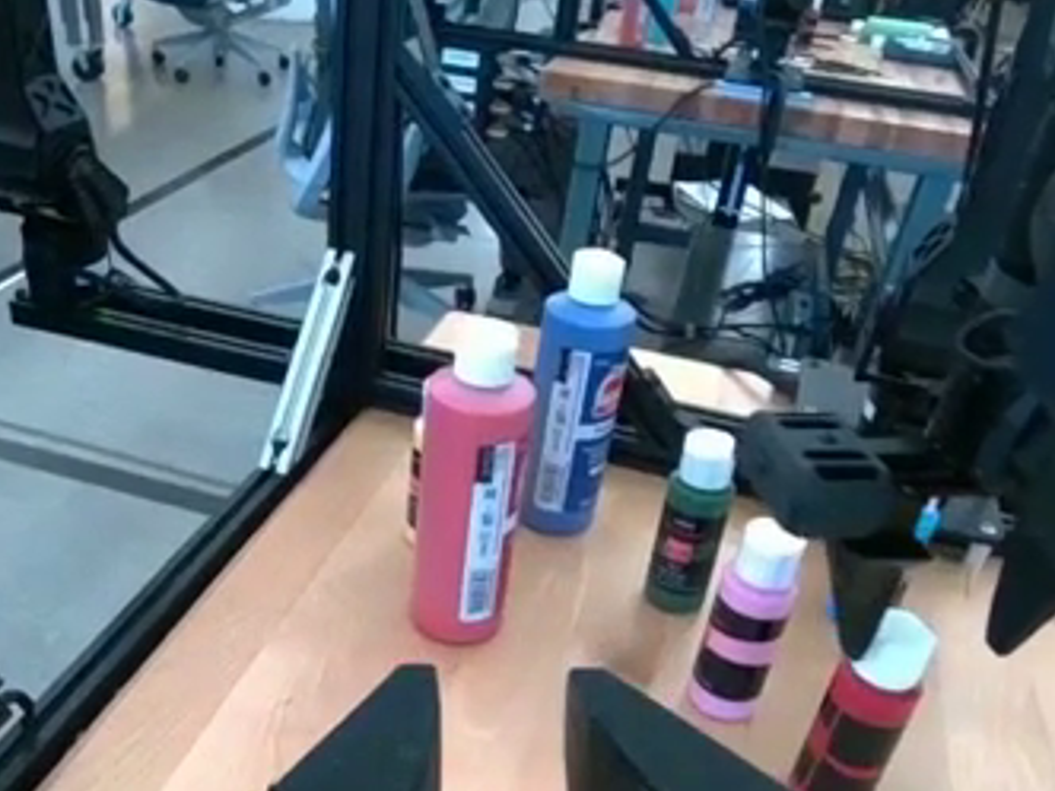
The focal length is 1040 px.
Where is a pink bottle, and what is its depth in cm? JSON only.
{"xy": [478, 395], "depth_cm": 45.8}
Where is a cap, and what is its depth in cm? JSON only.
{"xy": [897, 659], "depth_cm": 40.1}
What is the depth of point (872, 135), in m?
1.658
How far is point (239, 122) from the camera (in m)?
4.292
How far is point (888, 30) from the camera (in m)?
2.180
